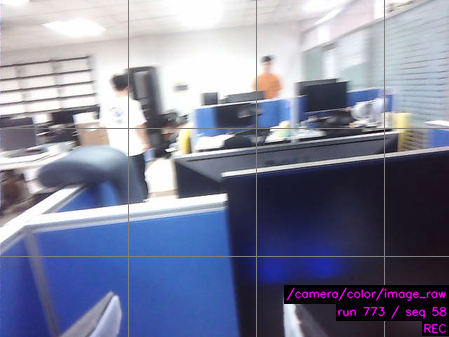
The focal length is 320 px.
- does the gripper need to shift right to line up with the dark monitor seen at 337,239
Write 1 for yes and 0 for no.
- 1
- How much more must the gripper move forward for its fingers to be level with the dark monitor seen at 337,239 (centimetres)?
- 30.5 cm
